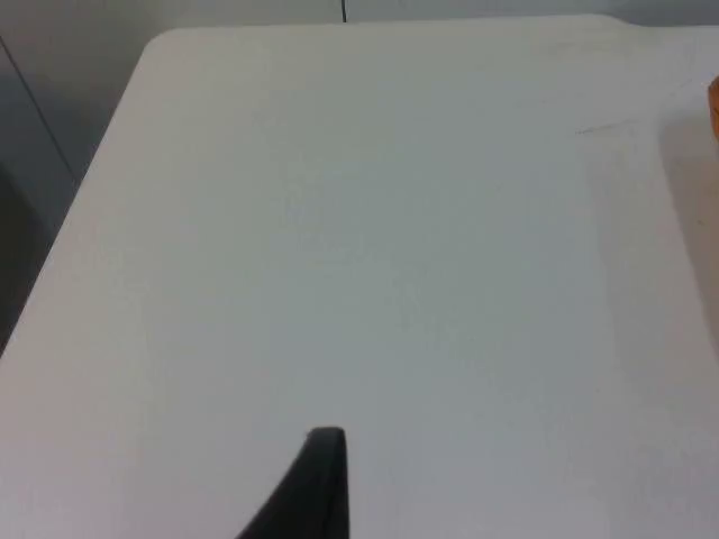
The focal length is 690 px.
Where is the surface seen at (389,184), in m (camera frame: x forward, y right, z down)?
(0.575, 0.021, -0.081)

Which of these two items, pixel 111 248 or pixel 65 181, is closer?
pixel 111 248

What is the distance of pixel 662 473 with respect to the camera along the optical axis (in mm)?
397

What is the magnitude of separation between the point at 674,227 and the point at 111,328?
421mm

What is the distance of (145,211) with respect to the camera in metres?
0.569

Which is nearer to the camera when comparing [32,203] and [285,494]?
[285,494]

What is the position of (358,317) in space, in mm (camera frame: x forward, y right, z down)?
(483, -3, 25)

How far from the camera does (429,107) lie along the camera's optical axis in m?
0.645

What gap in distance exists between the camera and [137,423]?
1.427 feet

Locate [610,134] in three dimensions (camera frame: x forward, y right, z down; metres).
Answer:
(0.604, 0.215, -0.129)

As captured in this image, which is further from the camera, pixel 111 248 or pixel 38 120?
pixel 38 120

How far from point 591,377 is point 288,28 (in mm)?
512

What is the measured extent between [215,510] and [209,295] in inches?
6.48

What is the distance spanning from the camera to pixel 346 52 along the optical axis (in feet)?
2.350

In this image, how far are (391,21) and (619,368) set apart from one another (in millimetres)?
478

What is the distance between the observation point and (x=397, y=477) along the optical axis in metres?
0.402

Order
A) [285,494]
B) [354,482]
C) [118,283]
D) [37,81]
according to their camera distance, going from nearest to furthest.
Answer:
1. [285,494]
2. [354,482]
3. [118,283]
4. [37,81]

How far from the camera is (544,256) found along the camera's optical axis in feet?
1.682

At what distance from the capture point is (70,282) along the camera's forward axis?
1.706 ft

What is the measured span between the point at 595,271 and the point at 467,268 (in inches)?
3.60

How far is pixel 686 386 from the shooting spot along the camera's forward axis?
0.434 meters

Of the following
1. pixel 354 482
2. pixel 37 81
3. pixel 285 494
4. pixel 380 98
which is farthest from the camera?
pixel 37 81

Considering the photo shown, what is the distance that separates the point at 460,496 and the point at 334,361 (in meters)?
0.121
